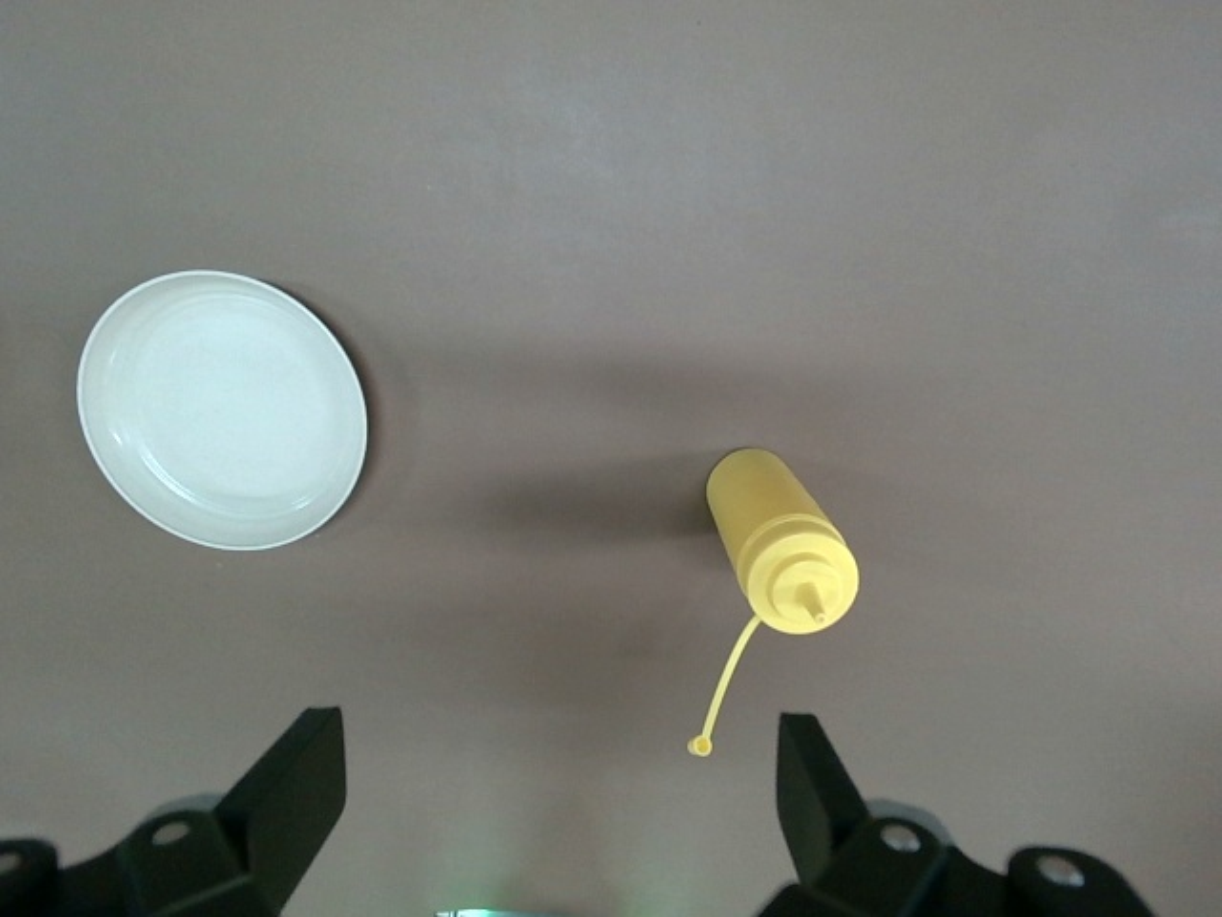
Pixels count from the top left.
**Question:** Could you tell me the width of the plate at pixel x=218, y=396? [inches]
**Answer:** 7.9 in.

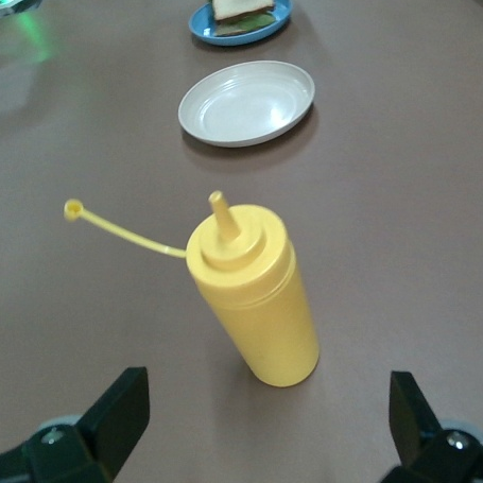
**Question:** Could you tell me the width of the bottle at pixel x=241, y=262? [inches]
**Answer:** 2.2 in.

